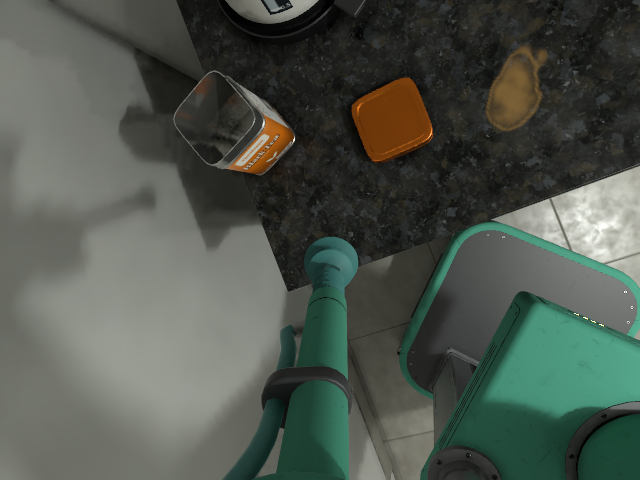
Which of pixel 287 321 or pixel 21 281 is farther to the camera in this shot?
pixel 287 321

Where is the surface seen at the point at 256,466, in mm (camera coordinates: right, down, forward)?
(-16, 57, 96)

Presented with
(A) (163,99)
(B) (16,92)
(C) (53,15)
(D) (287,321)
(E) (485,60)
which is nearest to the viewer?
(E) (485,60)

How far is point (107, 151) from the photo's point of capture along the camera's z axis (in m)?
0.674

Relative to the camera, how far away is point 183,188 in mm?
847

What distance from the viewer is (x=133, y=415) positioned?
0.535 m

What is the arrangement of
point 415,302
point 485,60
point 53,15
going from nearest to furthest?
1. point 485,60
2. point 53,15
3. point 415,302

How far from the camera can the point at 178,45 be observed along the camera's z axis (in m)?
0.926

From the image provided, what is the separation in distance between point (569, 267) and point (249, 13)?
96.4cm

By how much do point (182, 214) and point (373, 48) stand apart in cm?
53.9

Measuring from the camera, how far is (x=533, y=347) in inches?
17.67

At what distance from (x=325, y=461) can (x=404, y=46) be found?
0.446 metres

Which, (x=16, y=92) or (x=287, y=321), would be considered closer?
(x=16, y=92)

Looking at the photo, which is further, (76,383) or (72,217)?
(72,217)

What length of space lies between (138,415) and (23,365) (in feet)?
0.567

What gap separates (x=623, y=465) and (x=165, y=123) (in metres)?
0.961

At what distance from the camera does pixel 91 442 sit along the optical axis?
46.9 centimetres

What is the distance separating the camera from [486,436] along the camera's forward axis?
472mm

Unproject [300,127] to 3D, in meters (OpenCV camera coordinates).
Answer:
(-0.024, -0.140, 0.471)

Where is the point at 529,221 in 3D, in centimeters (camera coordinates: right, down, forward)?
(67.7, -6.0, 122.7)

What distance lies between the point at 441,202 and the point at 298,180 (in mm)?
175

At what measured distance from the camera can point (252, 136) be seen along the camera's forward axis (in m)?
0.383

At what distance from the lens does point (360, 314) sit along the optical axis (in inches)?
55.47
